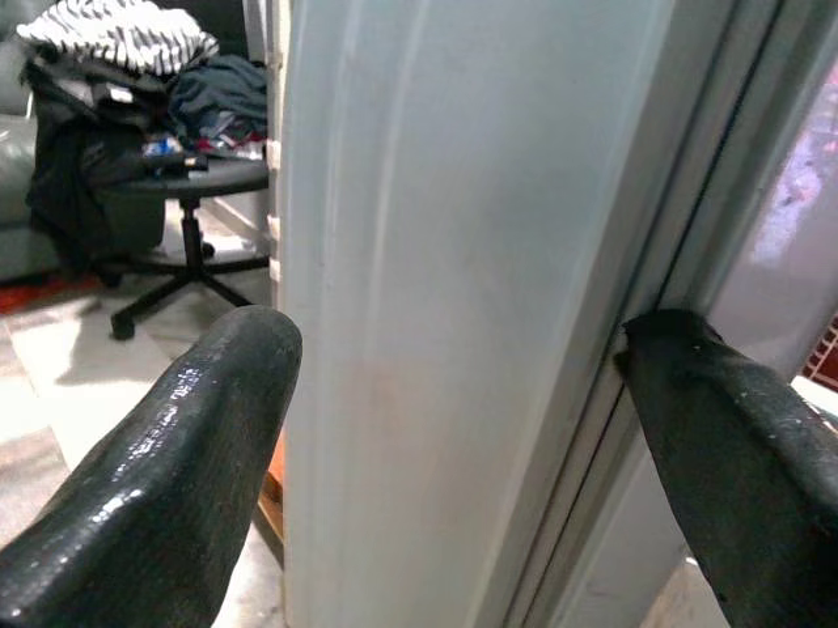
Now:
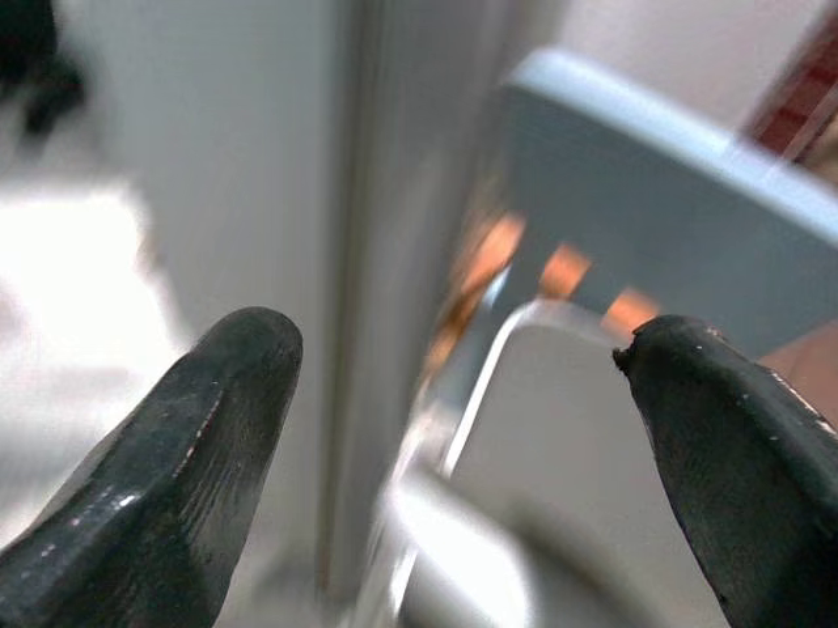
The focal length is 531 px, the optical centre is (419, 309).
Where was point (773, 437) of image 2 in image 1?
on the gripper
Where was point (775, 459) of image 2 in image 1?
on the gripper
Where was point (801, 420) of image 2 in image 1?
on the gripper
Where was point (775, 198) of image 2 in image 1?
out of view
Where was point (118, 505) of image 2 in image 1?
on the gripper
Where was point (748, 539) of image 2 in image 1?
on the gripper
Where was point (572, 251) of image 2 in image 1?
hidden
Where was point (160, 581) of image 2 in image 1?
on the gripper
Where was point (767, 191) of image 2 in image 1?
out of view
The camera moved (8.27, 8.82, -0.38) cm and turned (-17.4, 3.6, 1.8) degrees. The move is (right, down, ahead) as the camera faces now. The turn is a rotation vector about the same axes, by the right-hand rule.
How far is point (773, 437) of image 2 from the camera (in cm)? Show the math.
Match in image 1: it moves with the camera, so can't triangulate
Estimated depth: about 6.4 cm
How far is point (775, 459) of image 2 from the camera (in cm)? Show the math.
Match in image 1: it moves with the camera, so can't triangulate
Estimated depth: about 6.3 cm
